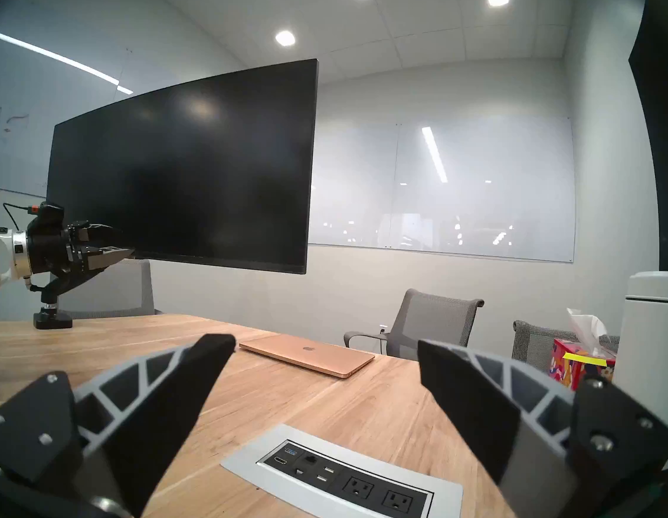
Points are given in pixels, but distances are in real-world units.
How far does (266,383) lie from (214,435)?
0.19 meters

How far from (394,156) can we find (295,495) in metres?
2.87

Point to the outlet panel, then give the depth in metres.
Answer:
(350, 484), 0.279 metres

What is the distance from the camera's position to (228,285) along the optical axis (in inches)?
128.64

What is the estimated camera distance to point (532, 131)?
87.21 inches

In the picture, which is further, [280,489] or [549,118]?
[549,118]

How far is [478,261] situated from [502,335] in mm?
632

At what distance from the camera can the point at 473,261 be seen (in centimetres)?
237.4

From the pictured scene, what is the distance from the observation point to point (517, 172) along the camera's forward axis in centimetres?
226.2

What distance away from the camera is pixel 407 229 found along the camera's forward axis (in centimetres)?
265.2

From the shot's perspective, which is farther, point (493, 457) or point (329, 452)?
point (329, 452)

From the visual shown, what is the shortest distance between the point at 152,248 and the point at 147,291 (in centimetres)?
95.3

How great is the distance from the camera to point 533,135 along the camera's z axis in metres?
2.21

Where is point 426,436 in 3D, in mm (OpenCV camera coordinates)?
(137, 259, 394)

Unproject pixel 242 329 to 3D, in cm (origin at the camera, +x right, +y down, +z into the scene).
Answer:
(-30.4, 23.5, 93.7)

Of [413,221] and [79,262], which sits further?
[413,221]

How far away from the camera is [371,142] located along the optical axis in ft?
9.46

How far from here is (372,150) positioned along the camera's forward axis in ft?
9.41
